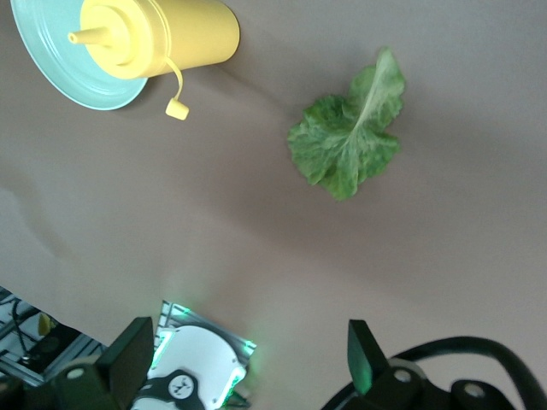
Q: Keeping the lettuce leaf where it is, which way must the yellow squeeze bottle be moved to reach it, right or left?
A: right
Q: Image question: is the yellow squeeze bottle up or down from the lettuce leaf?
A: up
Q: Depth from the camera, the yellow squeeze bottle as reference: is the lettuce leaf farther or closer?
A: farther
